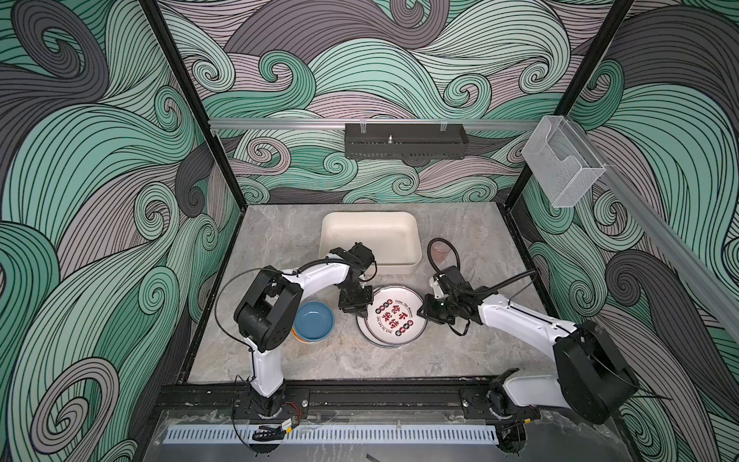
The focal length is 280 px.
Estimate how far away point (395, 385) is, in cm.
78.6
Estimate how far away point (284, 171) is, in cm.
116.2
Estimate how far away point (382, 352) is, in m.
0.839
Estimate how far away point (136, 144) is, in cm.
70.1
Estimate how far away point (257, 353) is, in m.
0.531
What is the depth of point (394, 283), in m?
1.000
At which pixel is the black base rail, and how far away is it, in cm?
(181, 399), 76.2 cm
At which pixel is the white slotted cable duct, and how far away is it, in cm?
(388, 433), 71.0 cm
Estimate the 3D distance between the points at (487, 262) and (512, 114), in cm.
53.3
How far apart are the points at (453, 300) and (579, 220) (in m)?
0.532
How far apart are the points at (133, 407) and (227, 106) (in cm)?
89.9
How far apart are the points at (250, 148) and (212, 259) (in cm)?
44.4
